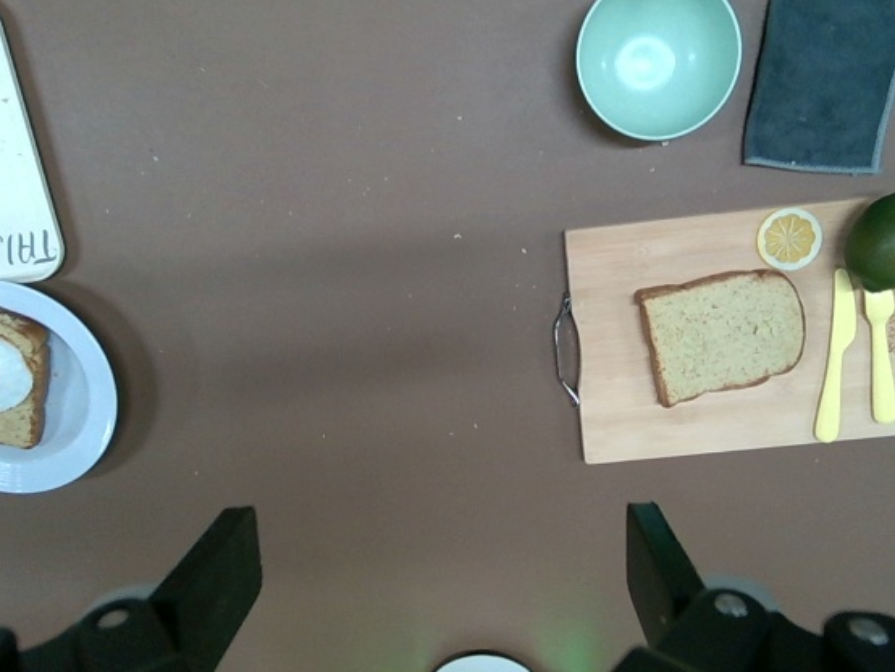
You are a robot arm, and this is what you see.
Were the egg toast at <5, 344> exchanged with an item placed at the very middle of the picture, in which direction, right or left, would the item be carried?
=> left
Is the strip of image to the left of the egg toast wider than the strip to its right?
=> no
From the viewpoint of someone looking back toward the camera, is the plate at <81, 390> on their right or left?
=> right
